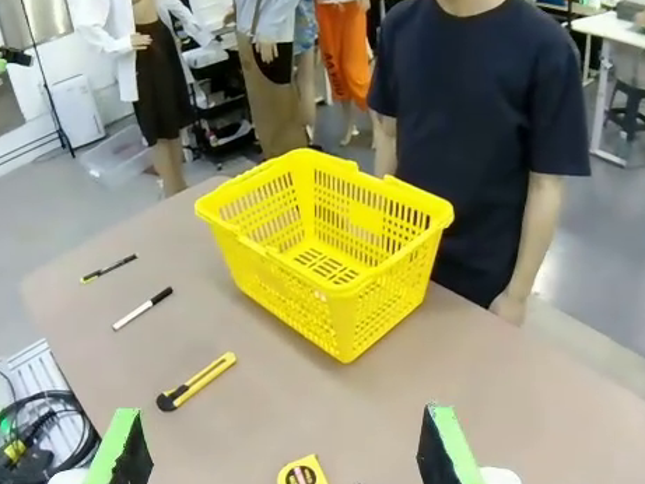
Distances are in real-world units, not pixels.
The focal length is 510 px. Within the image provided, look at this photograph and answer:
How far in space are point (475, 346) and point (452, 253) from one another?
27.4 cm

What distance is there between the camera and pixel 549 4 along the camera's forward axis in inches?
144.20

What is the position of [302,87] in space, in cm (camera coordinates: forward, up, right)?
(275.7, 86.4, -10.0)

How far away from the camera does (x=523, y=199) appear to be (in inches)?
35.83

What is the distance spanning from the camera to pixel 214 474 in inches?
24.23

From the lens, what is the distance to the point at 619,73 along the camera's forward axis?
3.072 m

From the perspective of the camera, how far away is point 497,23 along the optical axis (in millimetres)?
737

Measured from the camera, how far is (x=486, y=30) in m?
0.749

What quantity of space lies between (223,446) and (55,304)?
516mm

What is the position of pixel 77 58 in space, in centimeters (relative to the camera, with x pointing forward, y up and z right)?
(394.9, 166.6, -213.4)

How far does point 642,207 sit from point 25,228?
12.805ft

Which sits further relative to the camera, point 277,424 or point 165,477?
point 277,424

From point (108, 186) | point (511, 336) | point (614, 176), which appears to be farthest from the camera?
point (108, 186)

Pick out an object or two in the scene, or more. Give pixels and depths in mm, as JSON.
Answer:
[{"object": "tape measure", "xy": [302, 480], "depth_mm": 581}, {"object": "knife", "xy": [196, 381], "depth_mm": 738}]

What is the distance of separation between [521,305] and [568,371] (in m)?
0.307

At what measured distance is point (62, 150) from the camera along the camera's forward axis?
4.027 meters

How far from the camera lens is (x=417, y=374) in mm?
727

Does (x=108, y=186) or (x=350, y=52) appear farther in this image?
(x=108, y=186)
